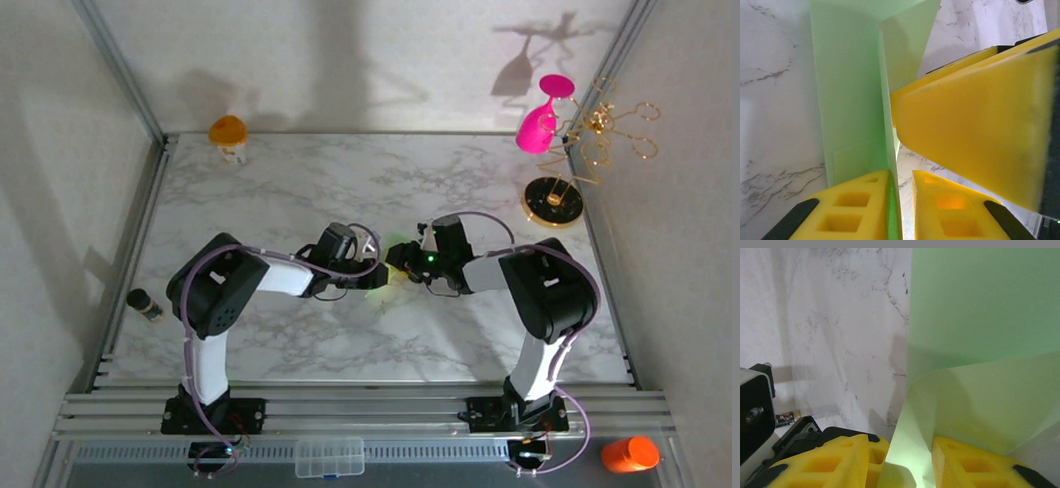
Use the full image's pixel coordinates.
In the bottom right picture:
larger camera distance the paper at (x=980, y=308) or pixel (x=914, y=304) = Pixel (x=914, y=304).
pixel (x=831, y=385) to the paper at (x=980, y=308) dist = 22.5 centimetres.
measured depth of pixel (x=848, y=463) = 6.5 centimetres.
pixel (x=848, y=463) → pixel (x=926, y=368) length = 5.9 centimetres.
